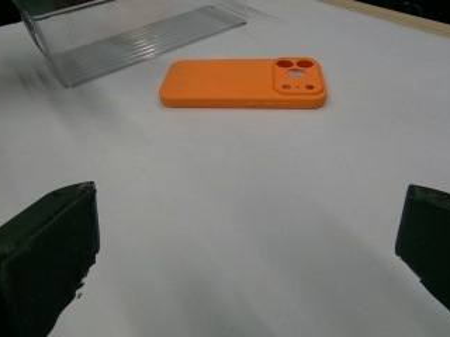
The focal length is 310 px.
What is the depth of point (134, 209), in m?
0.209
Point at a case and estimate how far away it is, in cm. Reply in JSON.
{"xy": [242, 83], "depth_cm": 28.5}
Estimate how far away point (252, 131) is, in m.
0.256
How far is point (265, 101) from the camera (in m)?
0.268
